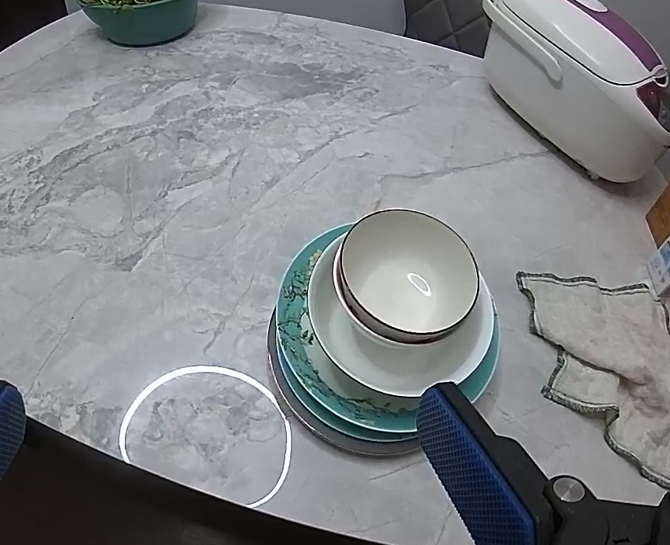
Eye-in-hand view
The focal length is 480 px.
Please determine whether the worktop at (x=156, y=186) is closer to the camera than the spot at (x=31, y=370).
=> no
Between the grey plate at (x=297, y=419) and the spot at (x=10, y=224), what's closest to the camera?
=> grey plate at (x=297, y=419)
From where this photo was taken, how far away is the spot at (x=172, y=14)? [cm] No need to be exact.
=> 66
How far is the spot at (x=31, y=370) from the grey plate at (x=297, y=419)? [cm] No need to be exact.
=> 26
